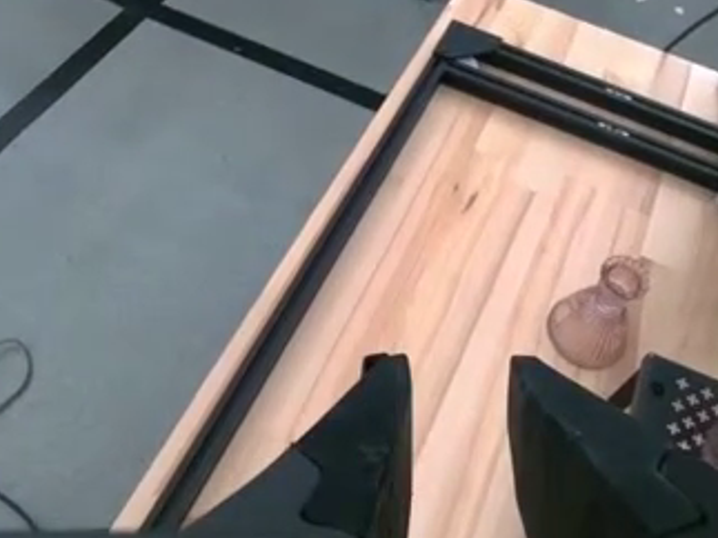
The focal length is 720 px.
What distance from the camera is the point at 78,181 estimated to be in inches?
67.04

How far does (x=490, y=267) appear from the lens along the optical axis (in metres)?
0.641

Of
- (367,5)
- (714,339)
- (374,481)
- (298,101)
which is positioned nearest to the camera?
(374,481)

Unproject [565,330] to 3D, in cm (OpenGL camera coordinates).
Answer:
(17.4, -5.1, -59.6)

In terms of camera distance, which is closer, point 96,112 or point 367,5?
point 96,112

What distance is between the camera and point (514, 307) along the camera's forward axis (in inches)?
24.44

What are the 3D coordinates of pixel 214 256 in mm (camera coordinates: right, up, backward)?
(-316, 27, -1613)

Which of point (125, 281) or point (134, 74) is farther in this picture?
point (134, 74)

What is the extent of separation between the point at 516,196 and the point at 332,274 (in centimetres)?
20.2

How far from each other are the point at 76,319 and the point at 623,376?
3.983 ft

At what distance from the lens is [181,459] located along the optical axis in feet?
1.679

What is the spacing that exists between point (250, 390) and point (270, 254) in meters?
1.091

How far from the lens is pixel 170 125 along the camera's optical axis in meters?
1.817

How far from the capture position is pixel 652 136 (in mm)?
731

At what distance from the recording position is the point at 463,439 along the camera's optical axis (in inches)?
21.74

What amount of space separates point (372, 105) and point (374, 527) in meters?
1.916

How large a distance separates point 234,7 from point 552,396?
85.64 inches

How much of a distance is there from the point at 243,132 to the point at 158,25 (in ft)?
1.516

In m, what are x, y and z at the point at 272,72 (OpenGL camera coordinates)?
(-0.230, 0.530, -1.954)

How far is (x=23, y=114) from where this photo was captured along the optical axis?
180.1cm

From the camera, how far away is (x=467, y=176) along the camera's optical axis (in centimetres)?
69.8

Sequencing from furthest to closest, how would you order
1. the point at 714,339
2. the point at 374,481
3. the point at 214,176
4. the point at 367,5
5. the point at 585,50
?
1. the point at 367,5
2. the point at 214,176
3. the point at 585,50
4. the point at 714,339
5. the point at 374,481
